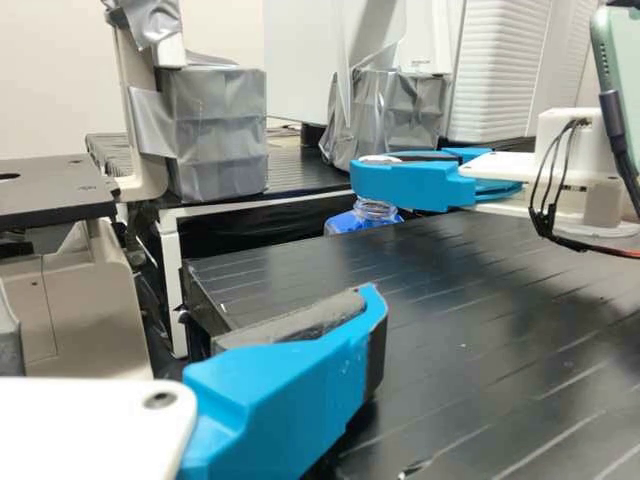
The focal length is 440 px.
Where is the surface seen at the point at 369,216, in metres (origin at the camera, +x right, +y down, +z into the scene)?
(0.043, -0.021, 0.376)

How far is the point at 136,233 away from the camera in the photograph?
413mm

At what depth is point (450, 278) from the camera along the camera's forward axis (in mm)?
259

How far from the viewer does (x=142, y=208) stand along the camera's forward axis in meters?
0.395

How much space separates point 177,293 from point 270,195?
0.410ft

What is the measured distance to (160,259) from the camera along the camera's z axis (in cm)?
39.6

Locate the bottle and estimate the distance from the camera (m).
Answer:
(372, 212), 0.375 m

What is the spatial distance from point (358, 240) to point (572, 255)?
0.472ft

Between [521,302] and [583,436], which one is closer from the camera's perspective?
[583,436]

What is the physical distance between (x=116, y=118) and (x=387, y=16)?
0.643 meters

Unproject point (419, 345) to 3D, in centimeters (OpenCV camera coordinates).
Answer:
(4.4, 4.7, 19.5)

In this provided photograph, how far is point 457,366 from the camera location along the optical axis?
18.2 centimetres

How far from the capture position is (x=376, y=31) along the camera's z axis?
0.528 meters

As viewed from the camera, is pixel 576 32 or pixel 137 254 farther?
pixel 576 32

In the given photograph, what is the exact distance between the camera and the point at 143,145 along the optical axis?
351 mm

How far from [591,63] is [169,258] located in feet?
2.120

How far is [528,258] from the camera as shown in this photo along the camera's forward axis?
0.291m
